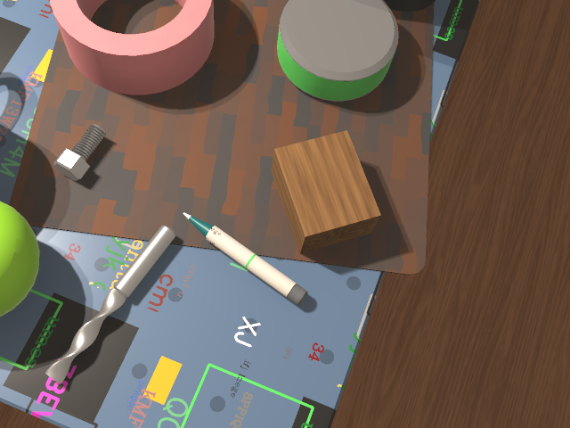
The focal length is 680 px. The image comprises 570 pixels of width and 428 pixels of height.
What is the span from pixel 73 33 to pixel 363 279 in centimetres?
24.9

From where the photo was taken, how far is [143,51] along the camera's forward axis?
43.9cm

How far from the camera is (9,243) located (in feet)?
1.232

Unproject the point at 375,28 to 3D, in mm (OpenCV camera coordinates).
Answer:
(64, -131, 476)

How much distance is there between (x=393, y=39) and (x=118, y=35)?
18.8 centimetres

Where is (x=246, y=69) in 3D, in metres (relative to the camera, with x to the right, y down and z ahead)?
(-0.028, -0.106, 0.496)

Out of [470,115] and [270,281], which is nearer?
[270,281]

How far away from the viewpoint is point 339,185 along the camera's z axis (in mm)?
430

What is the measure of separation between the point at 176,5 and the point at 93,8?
2.40 inches

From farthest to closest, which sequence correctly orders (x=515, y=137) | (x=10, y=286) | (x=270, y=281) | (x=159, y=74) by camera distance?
(x=515, y=137) → (x=159, y=74) → (x=270, y=281) → (x=10, y=286)

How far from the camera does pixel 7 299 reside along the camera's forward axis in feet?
1.249

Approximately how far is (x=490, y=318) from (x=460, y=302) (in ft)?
0.175

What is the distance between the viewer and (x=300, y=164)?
0.434 metres

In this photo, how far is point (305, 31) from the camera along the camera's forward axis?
47.0 cm

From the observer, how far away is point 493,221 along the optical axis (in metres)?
1.143

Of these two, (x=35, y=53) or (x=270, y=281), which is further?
(x=35, y=53)

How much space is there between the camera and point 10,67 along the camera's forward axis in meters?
0.483

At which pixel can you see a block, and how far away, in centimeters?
[324, 191], 42.8 centimeters
